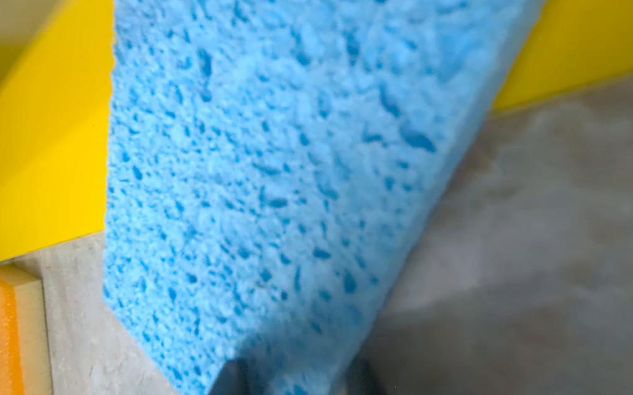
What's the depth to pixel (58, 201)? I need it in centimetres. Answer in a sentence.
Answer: The depth of pixel (58, 201) is 19.6 cm.
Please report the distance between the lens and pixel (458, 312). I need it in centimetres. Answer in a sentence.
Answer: Pixel (458, 312) appears at a camera distance of 8.6 cm.
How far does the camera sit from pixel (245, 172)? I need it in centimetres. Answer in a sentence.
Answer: From where the picture was taken, pixel (245, 172) is about 8.9 cm away.
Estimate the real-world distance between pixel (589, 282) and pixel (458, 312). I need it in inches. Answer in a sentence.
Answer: The distance of pixel (589, 282) from pixel (458, 312) is about 0.9 in.
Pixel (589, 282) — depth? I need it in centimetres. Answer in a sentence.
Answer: Pixel (589, 282) sits 7.1 cm from the camera.
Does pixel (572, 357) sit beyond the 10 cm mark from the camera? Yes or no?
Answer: No.
